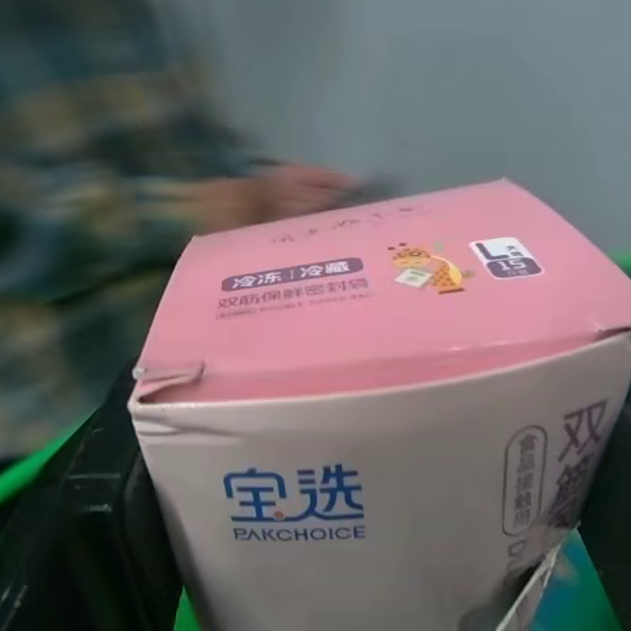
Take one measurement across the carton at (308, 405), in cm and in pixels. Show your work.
True size ≈ 5.6 cm
Edges: (129, 405), (620, 405)
Size in the image = 620 - 129 = 491 px
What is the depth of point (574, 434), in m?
0.065
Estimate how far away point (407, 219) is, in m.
0.090
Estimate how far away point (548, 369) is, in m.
0.058
